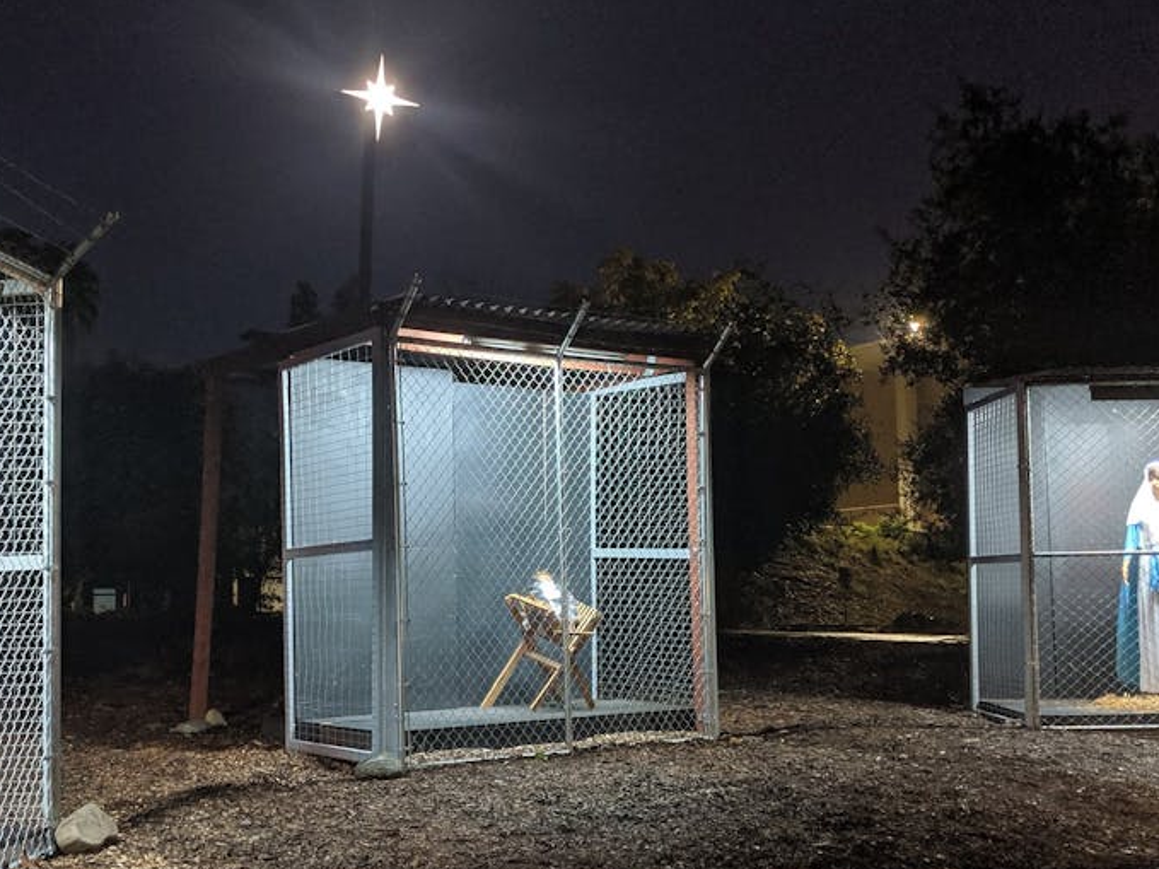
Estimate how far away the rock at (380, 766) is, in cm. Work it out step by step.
Opposite edges: (355, 768), (406, 768)
Real size ≈ 31.9 cm
Apparent size = 406 - 355 = 51 px
Focal length ≈ 1130 px
Depth = focal length × real size / apparent size = 1130 × 31.9 / 51 = 706.8 cm
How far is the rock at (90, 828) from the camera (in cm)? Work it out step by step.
Opposite edges: (54, 831), (119, 831)
Real size ≈ 30.0 cm
Apparent size = 119 - 54 = 65 px
Depth = focal length × real size / apparent size = 1130 × 30.0 / 65 = 521.5 cm
